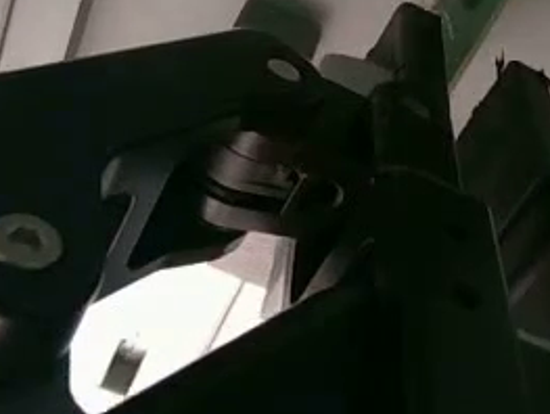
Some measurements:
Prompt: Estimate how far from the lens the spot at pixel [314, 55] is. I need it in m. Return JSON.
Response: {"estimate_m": 0.177}

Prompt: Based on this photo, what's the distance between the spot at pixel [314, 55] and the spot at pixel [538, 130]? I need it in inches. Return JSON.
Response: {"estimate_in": 2.4}

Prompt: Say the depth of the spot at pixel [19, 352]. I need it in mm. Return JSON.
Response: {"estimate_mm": 74}

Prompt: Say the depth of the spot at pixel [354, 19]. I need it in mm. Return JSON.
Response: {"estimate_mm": 172}

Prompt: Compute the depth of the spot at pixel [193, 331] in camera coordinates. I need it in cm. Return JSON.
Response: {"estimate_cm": 24.9}

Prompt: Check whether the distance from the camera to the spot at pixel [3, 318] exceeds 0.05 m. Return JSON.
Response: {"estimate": true}

